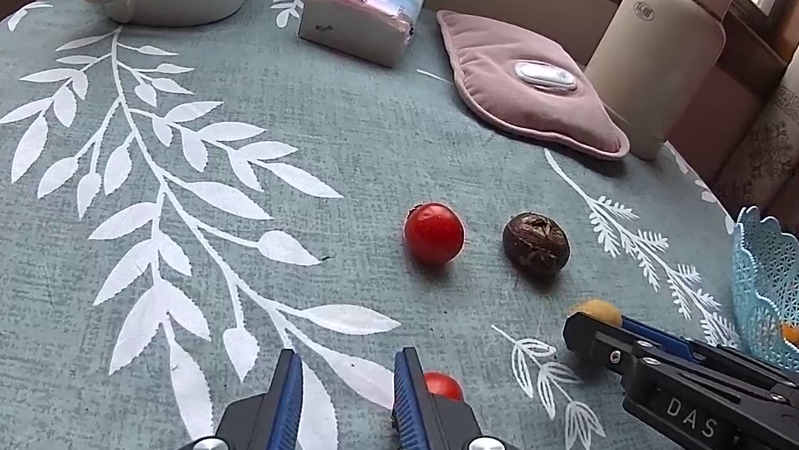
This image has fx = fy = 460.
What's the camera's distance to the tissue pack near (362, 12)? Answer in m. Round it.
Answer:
around 0.34 metres
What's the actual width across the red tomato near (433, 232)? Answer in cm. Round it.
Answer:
around 3 centimetres
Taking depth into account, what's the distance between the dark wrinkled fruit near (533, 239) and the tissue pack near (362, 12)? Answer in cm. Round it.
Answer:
around 24 centimetres
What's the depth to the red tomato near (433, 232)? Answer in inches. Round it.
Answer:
around 8 inches
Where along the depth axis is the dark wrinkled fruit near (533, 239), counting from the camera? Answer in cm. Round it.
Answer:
around 23 centimetres
